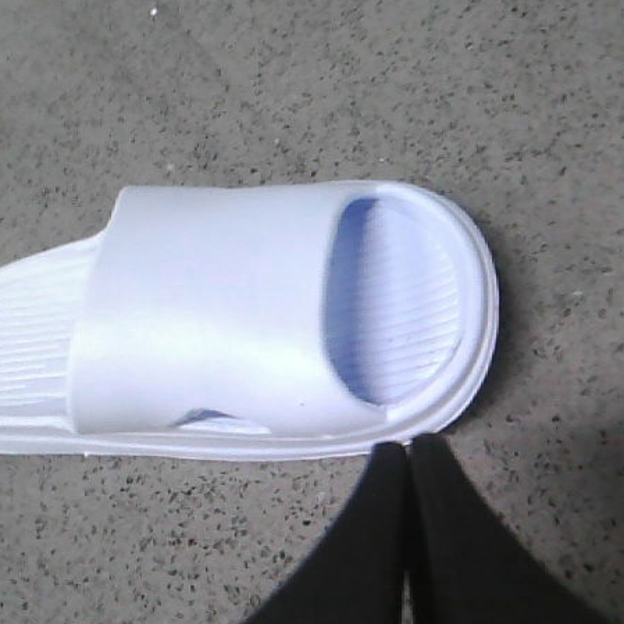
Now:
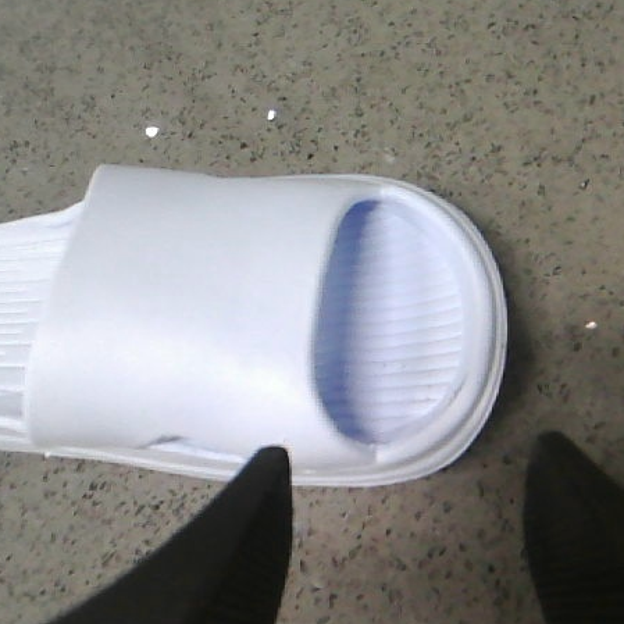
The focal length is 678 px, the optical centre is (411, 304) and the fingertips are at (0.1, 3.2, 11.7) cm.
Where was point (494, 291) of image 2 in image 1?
[484, 263]
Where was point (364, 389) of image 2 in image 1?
[374, 364]
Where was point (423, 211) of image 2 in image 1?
[417, 203]
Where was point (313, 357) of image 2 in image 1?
[324, 330]
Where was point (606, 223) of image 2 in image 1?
[584, 202]
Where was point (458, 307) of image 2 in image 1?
[453, 281]
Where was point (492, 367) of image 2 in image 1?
[487, 326]
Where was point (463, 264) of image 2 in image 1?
[455, 244]
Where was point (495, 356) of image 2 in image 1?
[488, 316]
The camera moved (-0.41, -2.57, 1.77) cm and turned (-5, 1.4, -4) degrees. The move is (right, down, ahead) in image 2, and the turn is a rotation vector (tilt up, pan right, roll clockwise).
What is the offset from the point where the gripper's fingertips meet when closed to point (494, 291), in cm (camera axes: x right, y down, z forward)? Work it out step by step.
Same point in image 1: (484, 263)
Lens distortion: small
Without the rotation = (484, 263) rotated by (5, -1.4, 4) degrees = (473, 208)
Parallax in y = 208 − 291 = -83 px
Pixels from centre = 208 − 304 = -96 px
Depth = (focal length × move down − pixels from centre × move ahead) ÷ parallax = (678 × (-2.57) − (-96) × 1.77) ÷ (-83) = (-1742.46 − (-169.92)) ÷ (-83) = -1572.54 ÷ (-83) = 18.9 cm
Right of the camera = (x − centre x) × depth ÷ focal length = (494 − 411) × 18.9 ÷ 678 = 2.3 cm
Down from the camera = (y − centre y) × depth ÷ focal length = (291 − 304) × 18.9 ÷ 678 = -0.4 cm
Offset = (right, down, depth) − fingertips = (2.3, -0.4, 18.9) − (0.1, 3.2, 11.7) = (2.2, -3.6, 7.2) cm
Between the fingers? no
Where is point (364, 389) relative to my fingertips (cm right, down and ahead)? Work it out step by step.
Same point in image 1: (374, 364)
Lens distortion: small
Without the rotation = (374, 364) rotated by (5, -1.4, 4) degrees = (356, 301)
Parallax in y = 301 − 389 = -88 px
Pixels from centre = 301 − 304 = -3 px
Depth = (focal length × move down − pixels from centre × move ahead) ÷ parallax = (678 × (-2.57) − (-3) × 1.77) ÷ (-88) = (-1742.46 − (-5.31)) ÷ (-88) = -1737.15 ÷ (-88) = 19.7 cm
Right of the camera = (x − centre x) × depth ÷ focal length = (364 − 411) × 19.7 ÷ 678 = -1.4 cm
Down from the camera = (y − centre y) × depth ÷ focal length = (389 − 304) × 19.7 ÷ 678 = 2.5 cm
Offset = (right, down, depth) − fingertips = (-1.4, 2.5, 19.7) − (0.1, 3.2, 11.7) = (-1.5, -0.7, 8.0) cm
Between the fingers? no
